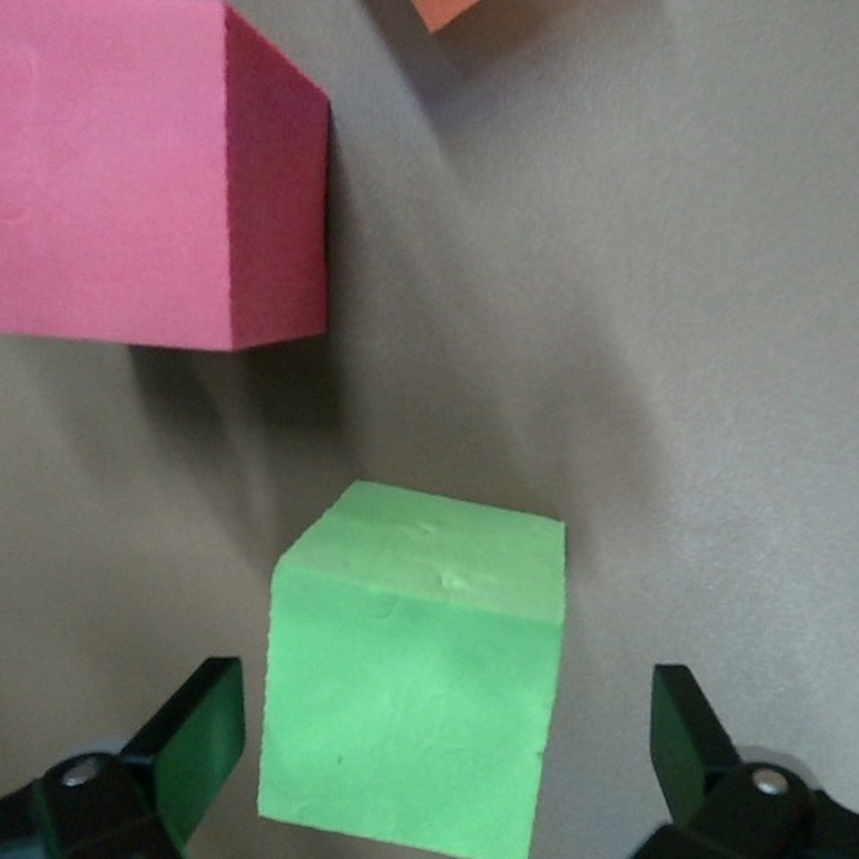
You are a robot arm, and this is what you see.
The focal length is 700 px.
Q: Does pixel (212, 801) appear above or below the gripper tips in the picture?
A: Below.
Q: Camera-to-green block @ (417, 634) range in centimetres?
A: About 13.6 cm.
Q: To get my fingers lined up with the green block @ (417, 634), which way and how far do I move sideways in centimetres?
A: Left 0.4 cm.
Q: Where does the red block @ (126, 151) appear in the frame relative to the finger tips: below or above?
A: Above.
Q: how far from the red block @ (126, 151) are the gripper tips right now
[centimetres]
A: About 13.3 cm.
